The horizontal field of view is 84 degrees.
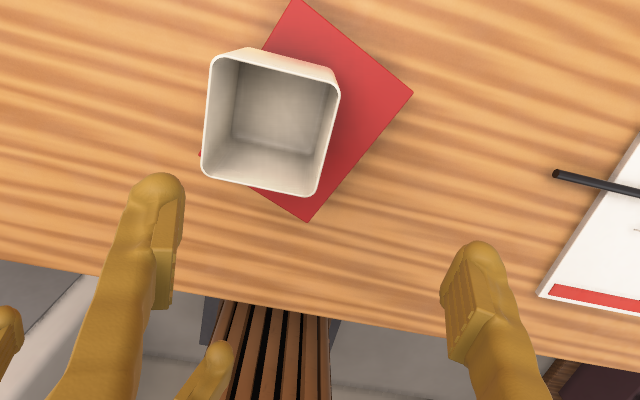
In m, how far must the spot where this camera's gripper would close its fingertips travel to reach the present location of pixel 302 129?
0.23

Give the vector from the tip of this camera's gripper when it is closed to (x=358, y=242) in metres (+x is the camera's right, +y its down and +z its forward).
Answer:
(0.055, 0.046, 0.374)

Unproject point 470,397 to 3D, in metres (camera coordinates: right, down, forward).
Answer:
(0.787, 1.033, 1.846)

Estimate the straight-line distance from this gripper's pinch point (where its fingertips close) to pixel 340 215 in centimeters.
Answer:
35.5

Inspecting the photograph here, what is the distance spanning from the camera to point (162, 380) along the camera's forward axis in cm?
159.8

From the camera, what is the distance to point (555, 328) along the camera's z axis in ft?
1.92

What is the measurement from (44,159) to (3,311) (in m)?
0.34

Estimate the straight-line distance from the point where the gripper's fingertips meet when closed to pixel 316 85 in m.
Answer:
0.23

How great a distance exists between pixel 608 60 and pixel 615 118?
7.4cm

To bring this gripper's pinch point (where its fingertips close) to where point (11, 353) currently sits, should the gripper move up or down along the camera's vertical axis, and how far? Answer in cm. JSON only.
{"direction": "down", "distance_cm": 6.7}

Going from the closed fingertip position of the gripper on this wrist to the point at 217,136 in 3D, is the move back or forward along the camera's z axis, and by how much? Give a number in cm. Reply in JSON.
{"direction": "forward", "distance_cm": 16.0}

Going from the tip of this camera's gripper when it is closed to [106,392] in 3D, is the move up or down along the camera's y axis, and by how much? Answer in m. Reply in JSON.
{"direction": "down", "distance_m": 0.017}

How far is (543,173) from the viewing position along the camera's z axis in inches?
18.25

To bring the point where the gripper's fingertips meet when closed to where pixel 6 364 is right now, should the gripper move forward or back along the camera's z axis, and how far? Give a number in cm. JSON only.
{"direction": "forward", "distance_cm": 4.8}

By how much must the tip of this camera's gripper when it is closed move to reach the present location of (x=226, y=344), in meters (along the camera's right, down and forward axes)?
(-0.054, 0.067, 0.065)

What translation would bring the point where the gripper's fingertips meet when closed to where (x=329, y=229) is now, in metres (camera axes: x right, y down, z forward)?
(0.013, 0.027, 0.364)

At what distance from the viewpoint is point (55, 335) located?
1.08 meters

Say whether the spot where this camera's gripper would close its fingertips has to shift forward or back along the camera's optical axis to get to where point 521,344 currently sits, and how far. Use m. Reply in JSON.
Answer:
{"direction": "back", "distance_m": 0.041}

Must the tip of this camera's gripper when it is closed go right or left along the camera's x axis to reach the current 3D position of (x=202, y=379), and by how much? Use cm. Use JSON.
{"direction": "left", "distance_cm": 6.1}

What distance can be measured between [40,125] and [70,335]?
973 millimetres
